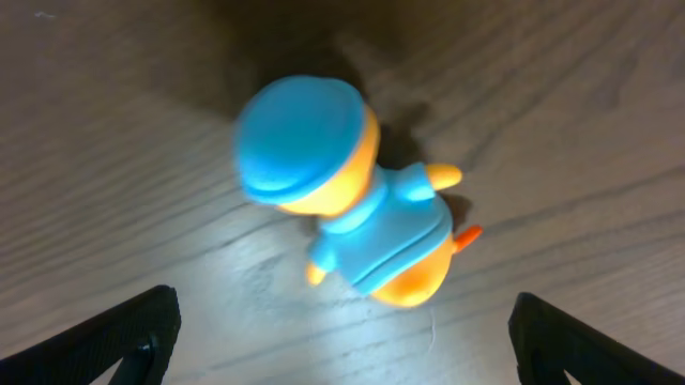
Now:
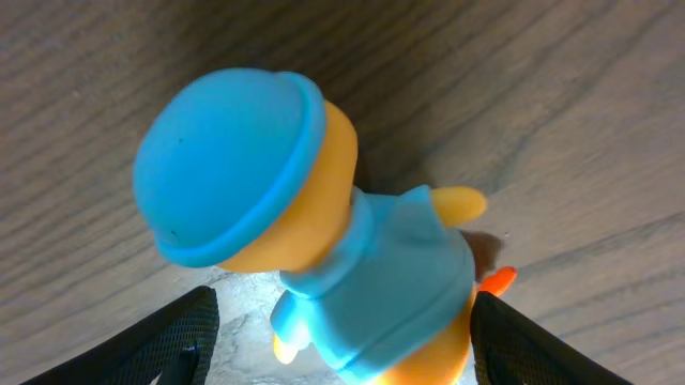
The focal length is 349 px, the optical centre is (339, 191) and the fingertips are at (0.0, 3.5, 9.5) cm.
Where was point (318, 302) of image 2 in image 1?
[349, 235]
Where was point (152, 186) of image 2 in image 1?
[250, 153]
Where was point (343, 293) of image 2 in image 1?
[366, 229]
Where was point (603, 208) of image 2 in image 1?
[544, 187]
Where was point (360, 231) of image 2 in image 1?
[376, 190]
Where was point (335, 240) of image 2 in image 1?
[360, 195]
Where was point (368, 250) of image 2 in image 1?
[381, 203]
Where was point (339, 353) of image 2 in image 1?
[356, 272]
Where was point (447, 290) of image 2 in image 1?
[431, 232]
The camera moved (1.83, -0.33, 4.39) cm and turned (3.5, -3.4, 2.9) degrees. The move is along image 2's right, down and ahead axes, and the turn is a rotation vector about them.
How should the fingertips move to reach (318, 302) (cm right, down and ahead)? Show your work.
Same point in image 1: (349, 235)
Lens distortion: small
With the camera's turn undone = (349, 235) rotated by (-3.5, 3.4, -2.9) degrees = (373, 256)
Shift in x = 373 - 318 = 55 px
Pixels from centre = 373 - 339 = 34 px
Depth = (focal length * move right - pixels from centre * move ahead) / shift = (349 * 1.83 - 34 * 4.39) / 55 = (638.67 - 149.26) / 55 = 489.41 / 55 = 8.9 cm
Right of the camera = (x - centre x) * depth / focal length = (318 - 339) * 8.9 / 349 = -0.5 cm
Down from the camera = (y - centre y) * depth / focal length = (302 - 191) * 8.9 / 349 = 2.8 cm
From the fingertips = (right, down, depth) - fingertips = (-0.5, 2.8, 8.9) - (0.0, 3.5, 9.5) = (-0.5, -0.7, -0.6) cm
Between the fingers? yes
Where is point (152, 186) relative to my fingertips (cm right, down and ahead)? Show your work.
Same point in image 1: (250, 153)
Lens distortion: small
With the camera's turn undone = (250, 153) rotated by (-3.5, 3.4, -2.9) degrees = (271, 179)
Shift in x = 271 - 152 = 119 px
Pixels from centre = 271 - 339 = -68 px
Depth = (focal length * move right - pixels from centre * move ahead) / shift = (349 * 1.83 - (-68) * 4.39) / 119 = (638.67 - (-298.52)) / 119 = 937.19 / 119 = 7.9 cm
Right of the camera = (x - centre x) * depth / focal length = (152 - 339) * 7.9 / 349 = -4.2 cm
Down from the camera = (y - centre y) * depth / focal length = (186 - 191) * 7.9 / 349 = -0.1 cm
From the fingertips = (right, down, depth) - fingertips = (-4.2, -0.1, 7.9) - (0.0, 3.5, 9.5) = (-4.2, -3.6, -1.6) cm
Between the fingers? no
